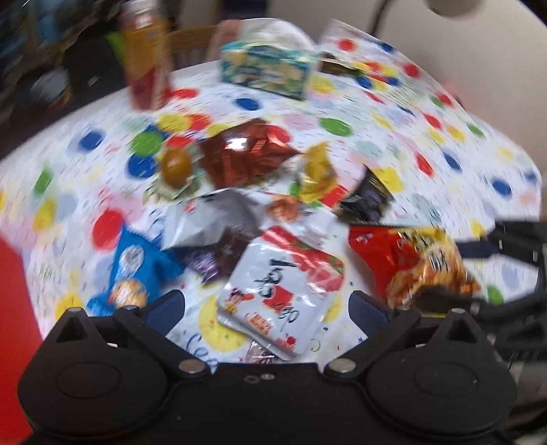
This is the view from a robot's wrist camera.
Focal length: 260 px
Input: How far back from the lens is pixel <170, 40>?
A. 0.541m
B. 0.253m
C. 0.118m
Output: A
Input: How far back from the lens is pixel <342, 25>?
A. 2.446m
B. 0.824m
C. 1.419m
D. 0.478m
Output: D
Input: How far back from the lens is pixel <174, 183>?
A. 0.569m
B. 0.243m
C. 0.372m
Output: B
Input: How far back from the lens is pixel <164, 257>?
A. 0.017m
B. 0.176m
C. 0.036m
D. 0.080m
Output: B
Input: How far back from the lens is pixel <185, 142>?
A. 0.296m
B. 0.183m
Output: A
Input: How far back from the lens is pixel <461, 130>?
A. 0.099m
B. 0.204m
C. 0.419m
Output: C
